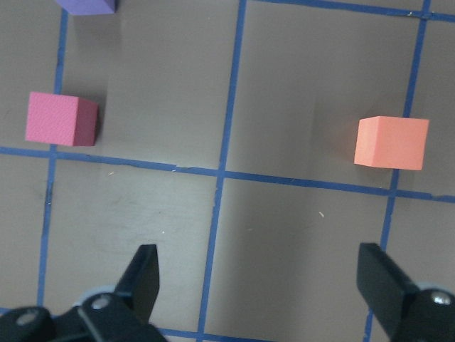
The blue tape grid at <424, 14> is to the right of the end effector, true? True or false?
true
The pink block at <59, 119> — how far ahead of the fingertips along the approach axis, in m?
The pink block at <59, 119>: 0.254 m.
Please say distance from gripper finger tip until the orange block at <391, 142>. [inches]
Close to 12.1 in.
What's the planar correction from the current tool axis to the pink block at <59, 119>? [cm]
The in-plane displacement from the gripper axis to the pink block at <59, 119> amounts to 22.9 cm left and 4.8 cm up.
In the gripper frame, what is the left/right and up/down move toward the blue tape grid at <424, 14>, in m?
The gripper should go 0.235 m right and 0.182 m up.
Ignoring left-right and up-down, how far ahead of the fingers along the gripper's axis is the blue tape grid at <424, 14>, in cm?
33.0 cm in the pointing direction.
